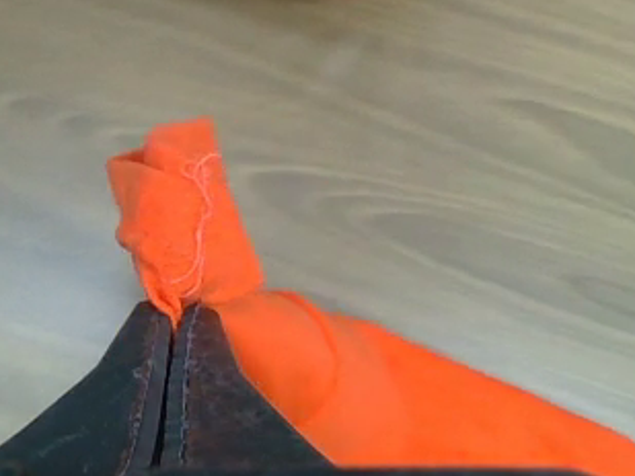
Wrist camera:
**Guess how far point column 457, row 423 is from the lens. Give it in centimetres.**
34.7 centimetres

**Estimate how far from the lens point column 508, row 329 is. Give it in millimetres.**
373 millimetres

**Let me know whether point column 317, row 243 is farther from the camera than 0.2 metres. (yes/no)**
yes

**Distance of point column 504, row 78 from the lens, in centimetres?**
39.6 centimetres

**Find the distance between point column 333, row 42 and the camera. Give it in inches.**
15.0 inches

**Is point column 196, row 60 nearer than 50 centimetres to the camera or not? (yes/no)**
yes

